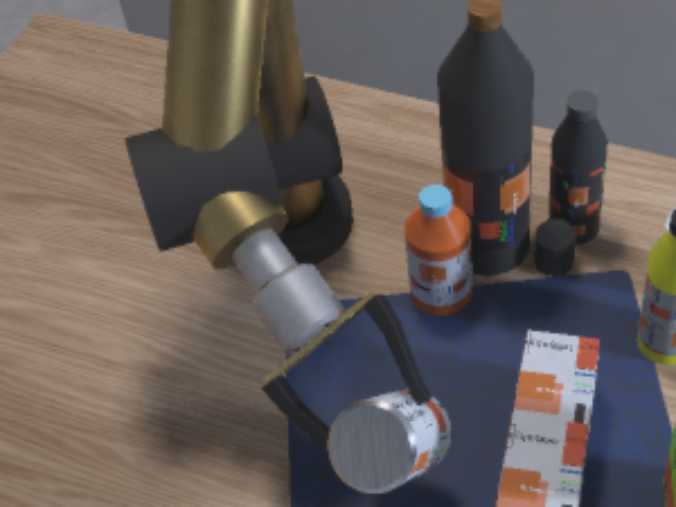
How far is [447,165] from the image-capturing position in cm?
113.7

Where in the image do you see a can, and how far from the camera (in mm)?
[388,440], 926 mm

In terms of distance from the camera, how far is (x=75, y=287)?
127.3 centimetres

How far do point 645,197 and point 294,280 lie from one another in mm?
472

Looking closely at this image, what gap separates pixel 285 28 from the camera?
1.059 meters

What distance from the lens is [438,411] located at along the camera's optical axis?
1.001 metres

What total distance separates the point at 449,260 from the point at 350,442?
0.858 ft

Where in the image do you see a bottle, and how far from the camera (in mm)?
(438, 253), 1124 mm

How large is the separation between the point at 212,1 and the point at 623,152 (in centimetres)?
55.4

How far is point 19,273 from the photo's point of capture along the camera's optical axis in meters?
1.294

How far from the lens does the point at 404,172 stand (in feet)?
4.376

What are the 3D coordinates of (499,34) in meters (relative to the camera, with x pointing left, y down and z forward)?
(-0.140, -0.190, 1.028)

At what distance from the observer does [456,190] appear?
114.7cm

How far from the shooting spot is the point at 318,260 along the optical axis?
125.1 centimetres

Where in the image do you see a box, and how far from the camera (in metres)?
[546,456], 0.994 metres

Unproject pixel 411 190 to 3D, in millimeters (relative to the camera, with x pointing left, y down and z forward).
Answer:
(-81, -70, 1315)
